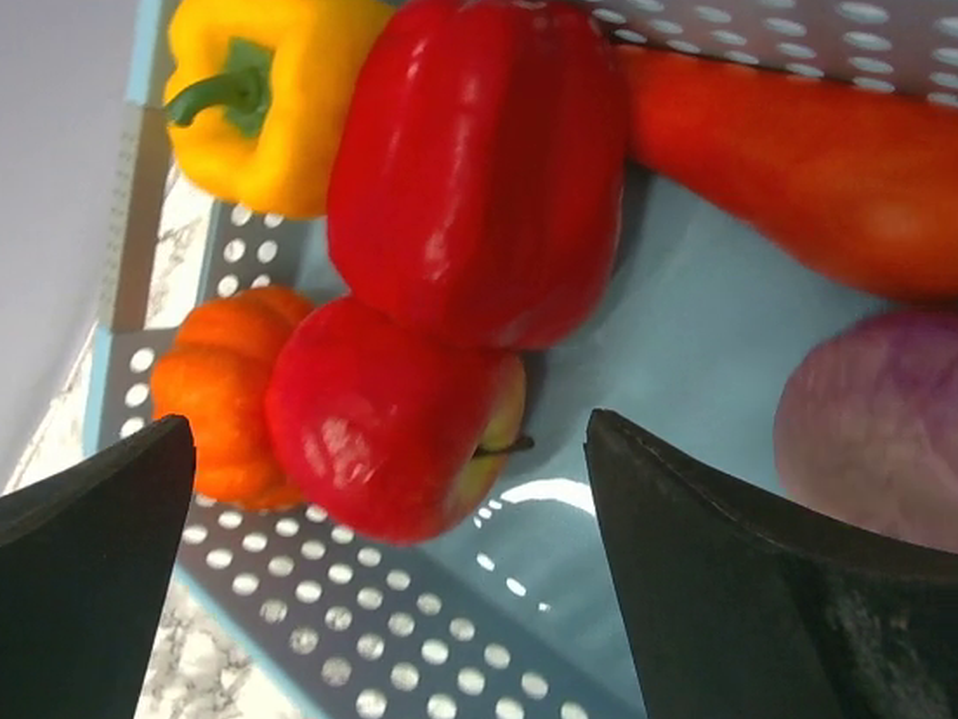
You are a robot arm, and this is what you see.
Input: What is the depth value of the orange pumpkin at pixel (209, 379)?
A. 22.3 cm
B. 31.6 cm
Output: A
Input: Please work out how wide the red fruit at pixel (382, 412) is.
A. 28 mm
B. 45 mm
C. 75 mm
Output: C
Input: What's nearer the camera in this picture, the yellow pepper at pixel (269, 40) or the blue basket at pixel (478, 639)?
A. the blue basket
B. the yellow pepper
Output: B
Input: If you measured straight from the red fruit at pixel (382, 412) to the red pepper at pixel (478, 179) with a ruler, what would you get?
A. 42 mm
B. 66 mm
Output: B
